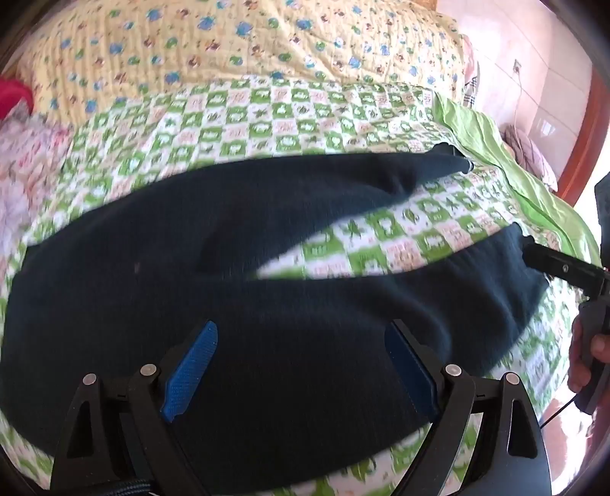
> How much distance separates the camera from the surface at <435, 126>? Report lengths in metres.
Around 0.454 metres
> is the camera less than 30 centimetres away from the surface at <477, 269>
Yes
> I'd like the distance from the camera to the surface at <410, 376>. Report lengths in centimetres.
Around 7.9 centimetres
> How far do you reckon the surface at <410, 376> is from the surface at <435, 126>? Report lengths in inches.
Around 24.1 inches
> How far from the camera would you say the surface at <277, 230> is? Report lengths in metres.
Around 0.210 metres
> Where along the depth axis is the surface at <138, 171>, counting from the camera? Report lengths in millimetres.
Around 262 millimetres
